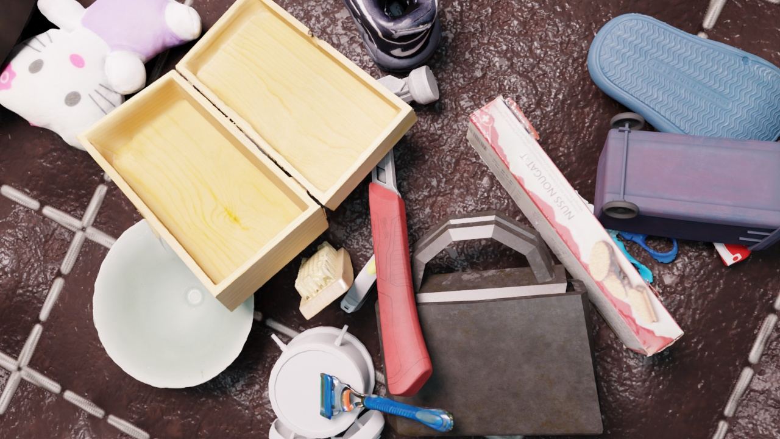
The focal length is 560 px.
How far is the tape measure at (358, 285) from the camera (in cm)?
57.2
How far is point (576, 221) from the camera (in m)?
0.52
